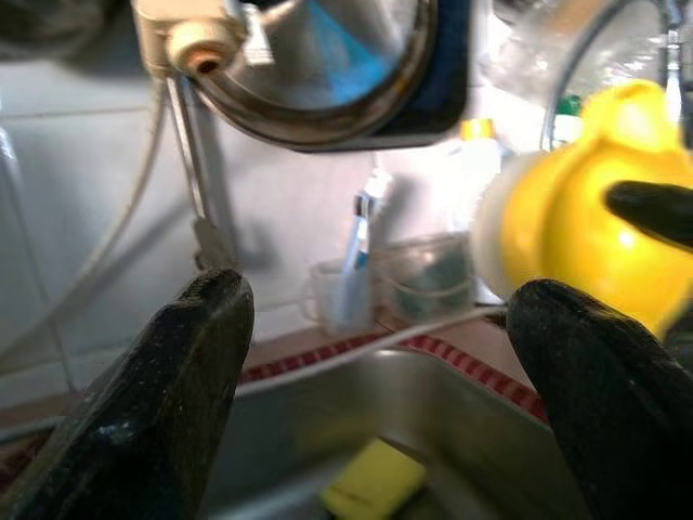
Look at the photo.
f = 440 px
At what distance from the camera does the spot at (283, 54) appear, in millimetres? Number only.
418
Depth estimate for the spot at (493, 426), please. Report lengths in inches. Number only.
15
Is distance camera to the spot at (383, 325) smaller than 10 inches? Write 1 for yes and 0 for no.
0
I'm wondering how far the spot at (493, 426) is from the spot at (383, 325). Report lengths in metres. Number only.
0.17
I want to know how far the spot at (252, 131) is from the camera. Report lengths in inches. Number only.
18
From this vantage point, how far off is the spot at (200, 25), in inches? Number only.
10
